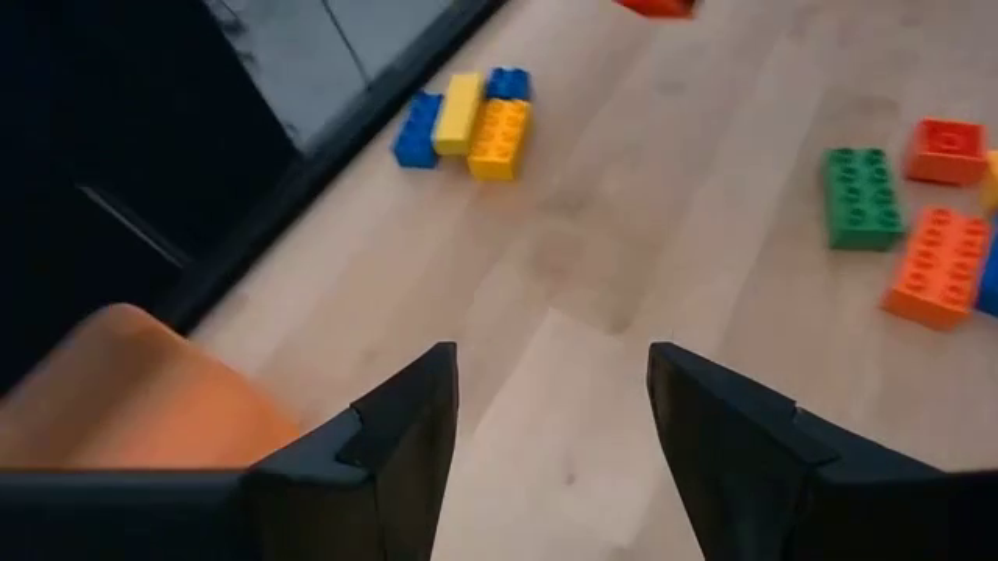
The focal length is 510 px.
Turning the picture a quarter turn counterclockwise, is the yellow block @ (493, 158) then below or above the small orange block @ (930, 296)?
=> below
With image rows numbered from the top starting at zero, is the row number of the yellow block @ (493, 158) smaller than that of the small orange block @ (930, 296)?
=> yes
Looking from the bottom of the picture upward, is the small orange block @ (930, 296) seen later than the yellow block @ (493, 158)?
=> no
Between the claim that the yellow block @ (493, 158) is further left than the green block @ (864, 217) and the claim that the green block @ (864, 217) is further left than the yellow block @ (493, 158), which is correct, the first claim or the second claim?
=> the first claim
Starting at the middle of the photo, does the path to the green block @ (864, 217) head towards or away from the left border?
=> away from
If this photo were placed immediately to the left of another photo, would the small orange block @ (930, 296) be closer to the join than to this photo's outer edge?
=> yes
